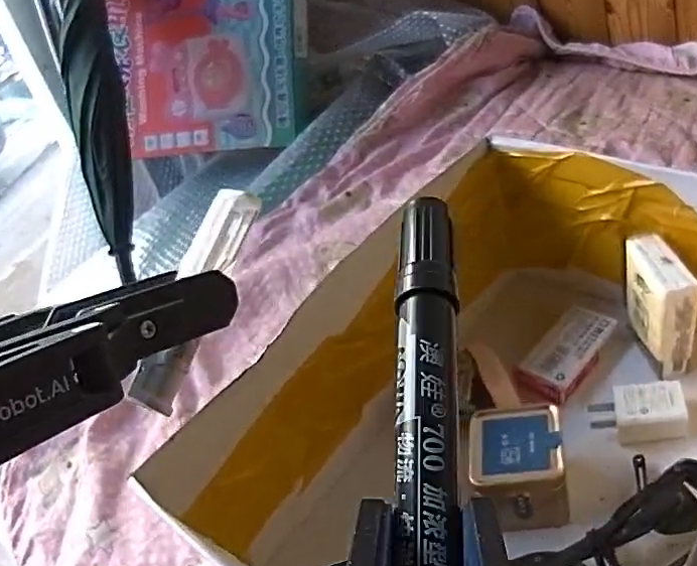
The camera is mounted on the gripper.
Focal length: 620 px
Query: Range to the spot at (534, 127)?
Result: ~23.4 inches
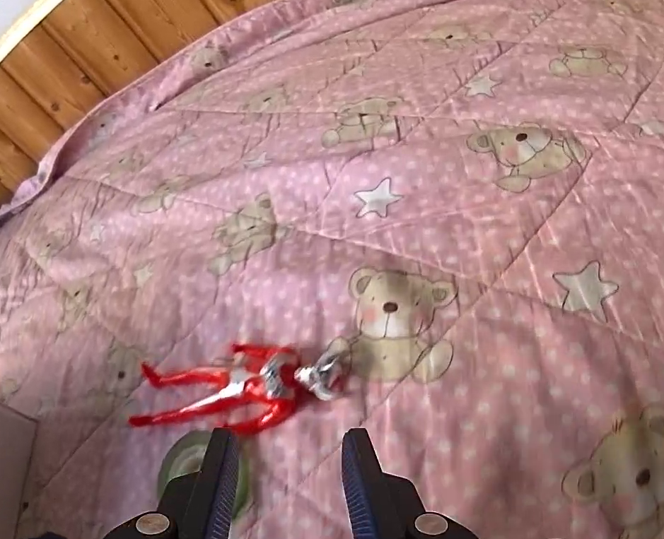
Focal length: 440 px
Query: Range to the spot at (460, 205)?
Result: ~8.6 inches
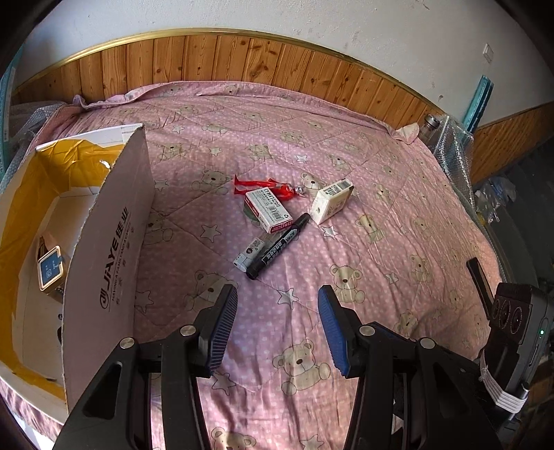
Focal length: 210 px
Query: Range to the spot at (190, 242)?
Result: ~10.2 inches
